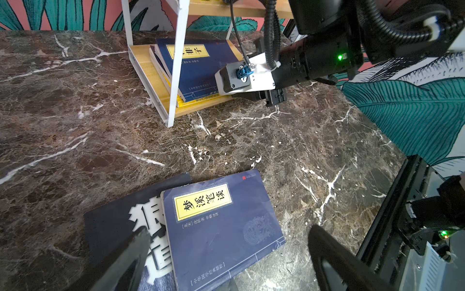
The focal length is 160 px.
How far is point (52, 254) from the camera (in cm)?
19.5
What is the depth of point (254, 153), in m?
0.371
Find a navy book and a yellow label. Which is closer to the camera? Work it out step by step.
Navy book: pixel (207, 55), depth ~ 36.8 cm
Yellow label: pixel (196, 203), depth ~ 25.3 cm
Comparison: 25.3 < 36.8
Closer to the camera: yellow label
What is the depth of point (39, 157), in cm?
23.9
